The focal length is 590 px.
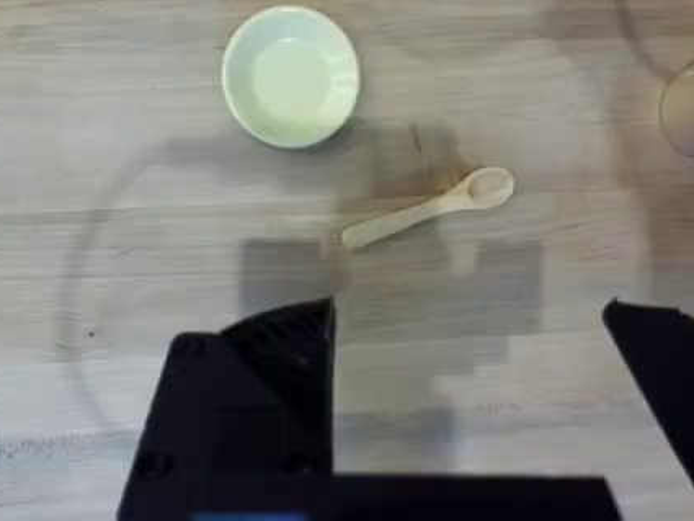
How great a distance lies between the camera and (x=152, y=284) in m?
0.364

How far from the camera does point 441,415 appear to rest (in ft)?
1.269

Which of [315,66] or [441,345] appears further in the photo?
[441,345]

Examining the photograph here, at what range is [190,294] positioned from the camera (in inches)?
14.42

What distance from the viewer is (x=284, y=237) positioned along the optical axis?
0.368m

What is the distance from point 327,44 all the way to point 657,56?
0.206m

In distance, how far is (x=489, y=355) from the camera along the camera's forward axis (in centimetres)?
38.6

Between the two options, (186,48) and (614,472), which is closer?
(186,48)

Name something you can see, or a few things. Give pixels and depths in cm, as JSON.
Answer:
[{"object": "spoon", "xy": [433, 211], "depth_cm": 36.8}, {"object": "yellow-green plate", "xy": [291, 77], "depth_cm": 35.5}]

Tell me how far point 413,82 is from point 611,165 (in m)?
0.136

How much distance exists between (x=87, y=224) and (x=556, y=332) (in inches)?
11.89

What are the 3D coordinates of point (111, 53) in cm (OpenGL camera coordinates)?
(-13.8, 12.2, -34.9)

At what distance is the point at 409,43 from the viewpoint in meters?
0.363

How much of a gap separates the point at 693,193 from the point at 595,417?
0.519 feet

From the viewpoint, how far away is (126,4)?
347 mm

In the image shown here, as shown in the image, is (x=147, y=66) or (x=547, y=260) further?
(x=547, y=260)

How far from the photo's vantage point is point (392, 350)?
1.247ft

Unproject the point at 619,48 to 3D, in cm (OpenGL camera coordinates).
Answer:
(16.9, 13.1, -37.3)
